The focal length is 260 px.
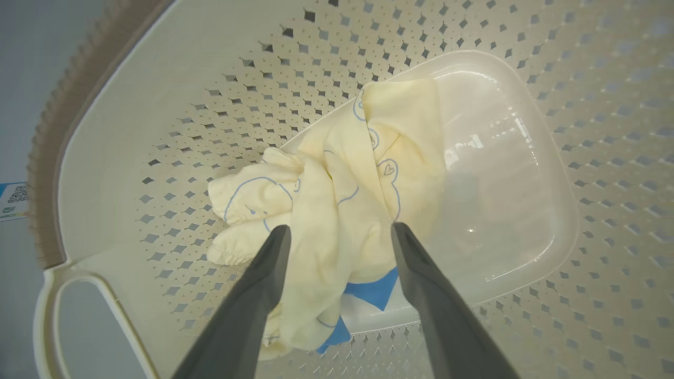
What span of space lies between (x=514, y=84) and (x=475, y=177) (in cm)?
6.8

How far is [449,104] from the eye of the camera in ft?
0.595

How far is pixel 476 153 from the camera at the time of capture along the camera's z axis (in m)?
0.185

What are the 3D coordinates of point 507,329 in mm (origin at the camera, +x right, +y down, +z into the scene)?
(136, 103, 199)

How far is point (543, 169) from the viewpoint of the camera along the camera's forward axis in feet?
0.600

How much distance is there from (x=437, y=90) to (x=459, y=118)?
0.026m

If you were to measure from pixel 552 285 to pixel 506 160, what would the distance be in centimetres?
10.5

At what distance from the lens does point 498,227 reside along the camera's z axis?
0.192 m

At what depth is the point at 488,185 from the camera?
0.617 feet

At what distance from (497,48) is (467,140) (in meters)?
0.062

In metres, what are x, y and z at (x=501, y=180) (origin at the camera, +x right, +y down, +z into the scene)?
(0.121, -0.015, 0.187)

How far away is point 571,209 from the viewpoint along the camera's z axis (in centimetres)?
18.5

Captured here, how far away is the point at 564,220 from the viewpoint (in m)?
0.187

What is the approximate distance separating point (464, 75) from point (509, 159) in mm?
68

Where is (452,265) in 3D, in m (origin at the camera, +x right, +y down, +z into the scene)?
(0.090, 0.050, 0.200)

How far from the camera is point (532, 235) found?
0.626ft

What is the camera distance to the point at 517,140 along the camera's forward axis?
0.594ft

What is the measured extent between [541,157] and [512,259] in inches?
3.11
